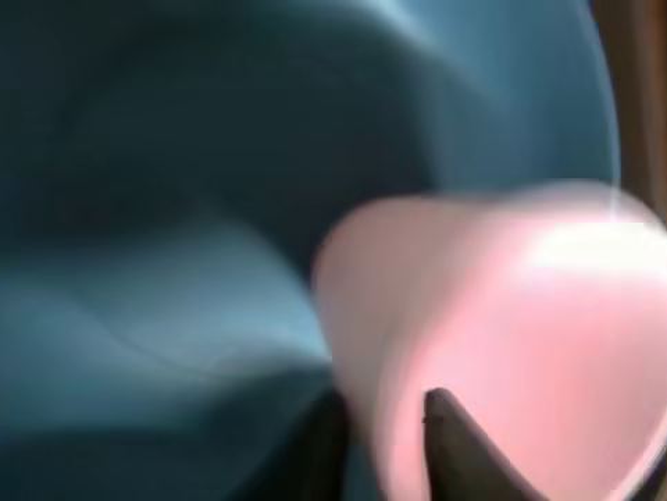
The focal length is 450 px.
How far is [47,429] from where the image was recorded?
0.12 meters

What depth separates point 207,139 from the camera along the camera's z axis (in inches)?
5.47

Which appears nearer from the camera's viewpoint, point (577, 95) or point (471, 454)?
point (471, 454)

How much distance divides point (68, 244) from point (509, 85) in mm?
142

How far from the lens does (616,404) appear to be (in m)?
0.09

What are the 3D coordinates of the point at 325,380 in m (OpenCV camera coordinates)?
(-0.002, 0.043, 0.152)

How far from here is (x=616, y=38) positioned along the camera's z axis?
17.7cm

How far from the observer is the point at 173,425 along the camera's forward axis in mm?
132

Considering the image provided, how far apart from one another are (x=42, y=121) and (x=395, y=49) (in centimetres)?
10.5

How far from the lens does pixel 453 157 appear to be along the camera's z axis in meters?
0.16

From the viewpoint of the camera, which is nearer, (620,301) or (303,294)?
(620,301)

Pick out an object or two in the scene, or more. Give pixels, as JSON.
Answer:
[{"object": "pale pink cup", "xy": [530, 322]}]

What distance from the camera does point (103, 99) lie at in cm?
12.8

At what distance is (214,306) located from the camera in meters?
0.14

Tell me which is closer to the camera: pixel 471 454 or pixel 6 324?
pixel 471 454

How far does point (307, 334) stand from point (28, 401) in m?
0.08

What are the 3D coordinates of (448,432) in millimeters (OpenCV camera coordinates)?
(18, 29, 71)
